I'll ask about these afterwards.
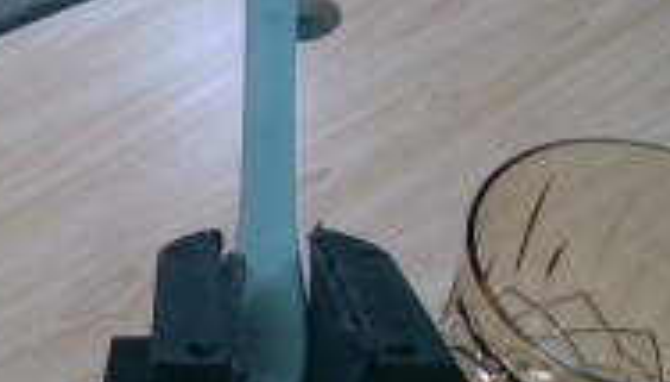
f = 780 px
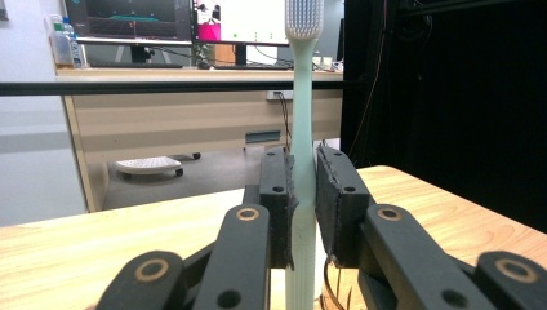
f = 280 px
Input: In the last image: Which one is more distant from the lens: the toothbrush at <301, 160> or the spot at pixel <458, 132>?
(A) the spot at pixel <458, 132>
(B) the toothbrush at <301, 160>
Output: A
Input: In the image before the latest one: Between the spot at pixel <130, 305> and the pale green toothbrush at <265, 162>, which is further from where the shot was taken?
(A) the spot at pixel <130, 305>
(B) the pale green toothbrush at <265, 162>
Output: A
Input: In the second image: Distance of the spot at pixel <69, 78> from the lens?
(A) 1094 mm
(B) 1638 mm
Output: A
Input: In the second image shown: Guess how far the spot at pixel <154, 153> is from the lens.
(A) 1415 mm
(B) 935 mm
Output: A
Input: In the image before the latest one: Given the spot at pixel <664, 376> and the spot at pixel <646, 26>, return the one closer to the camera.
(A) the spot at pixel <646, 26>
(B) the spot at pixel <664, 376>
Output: B
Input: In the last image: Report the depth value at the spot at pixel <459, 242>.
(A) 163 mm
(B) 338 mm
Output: B
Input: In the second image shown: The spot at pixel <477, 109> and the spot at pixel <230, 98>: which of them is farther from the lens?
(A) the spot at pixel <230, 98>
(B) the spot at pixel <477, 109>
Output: A
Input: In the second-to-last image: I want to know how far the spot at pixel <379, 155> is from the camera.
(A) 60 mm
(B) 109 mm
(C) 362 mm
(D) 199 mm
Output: C
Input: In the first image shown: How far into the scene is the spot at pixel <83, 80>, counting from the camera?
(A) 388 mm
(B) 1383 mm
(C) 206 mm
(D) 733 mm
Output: A
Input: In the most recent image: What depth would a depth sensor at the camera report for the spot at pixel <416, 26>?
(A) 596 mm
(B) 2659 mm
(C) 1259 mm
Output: C
